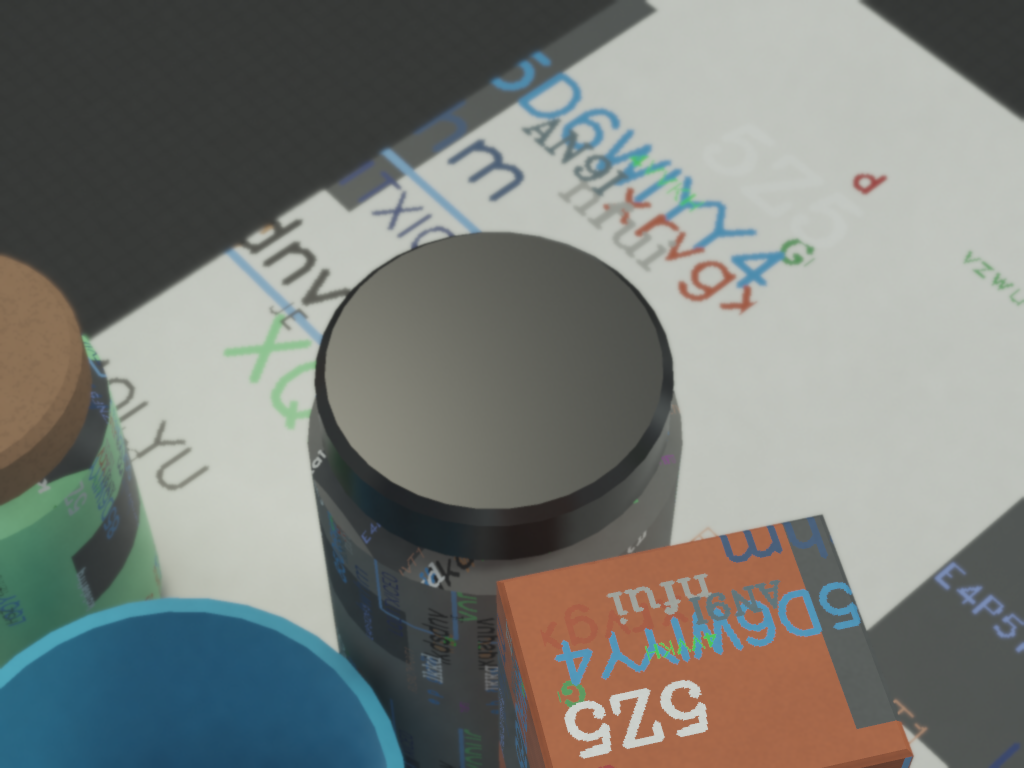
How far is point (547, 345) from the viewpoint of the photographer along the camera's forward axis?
0.344 metres

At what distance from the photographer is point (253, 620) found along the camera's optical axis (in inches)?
14.97

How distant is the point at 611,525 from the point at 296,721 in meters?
0.101

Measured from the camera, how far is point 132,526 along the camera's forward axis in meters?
0.442

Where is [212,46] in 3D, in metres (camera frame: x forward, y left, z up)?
(1.440, 0.212, 0.239)

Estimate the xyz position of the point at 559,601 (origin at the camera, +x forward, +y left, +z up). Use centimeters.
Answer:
(26.0, -0.6, -2.8)

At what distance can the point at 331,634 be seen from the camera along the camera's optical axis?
1.560ft

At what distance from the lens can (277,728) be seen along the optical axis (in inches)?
16.43

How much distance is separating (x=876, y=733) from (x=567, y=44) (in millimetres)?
364

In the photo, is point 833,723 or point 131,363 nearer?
point 833,723

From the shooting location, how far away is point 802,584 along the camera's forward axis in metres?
0.261

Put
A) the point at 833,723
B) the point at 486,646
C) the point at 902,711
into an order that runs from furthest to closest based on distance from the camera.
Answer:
the point at 902,711 > the point at 486,646 > the point at 833,723

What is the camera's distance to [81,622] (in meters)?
0.380

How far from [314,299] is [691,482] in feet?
0.364

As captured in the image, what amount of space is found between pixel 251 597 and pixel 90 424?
0.282ft

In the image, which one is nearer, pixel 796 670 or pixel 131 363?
pixel 796 670

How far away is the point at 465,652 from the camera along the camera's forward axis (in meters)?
0.357

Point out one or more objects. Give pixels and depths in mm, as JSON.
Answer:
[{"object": "jar", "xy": [480, 461], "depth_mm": 330}]
